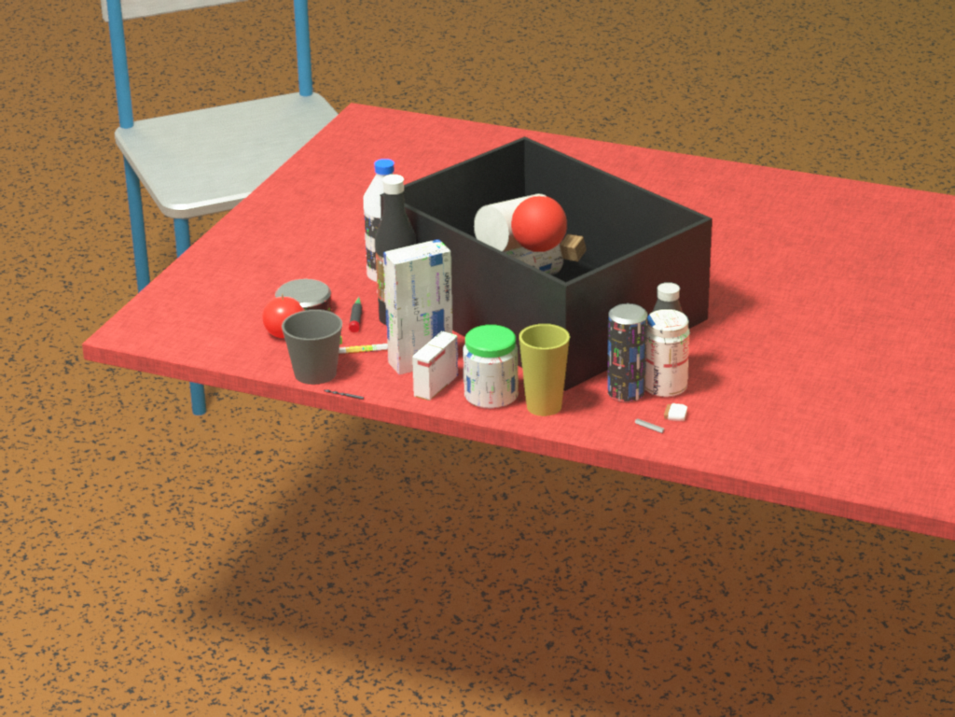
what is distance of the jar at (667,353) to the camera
2.96m
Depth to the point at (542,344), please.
2.96m
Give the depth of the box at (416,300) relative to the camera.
3.02m
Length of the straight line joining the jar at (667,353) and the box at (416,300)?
0.36m
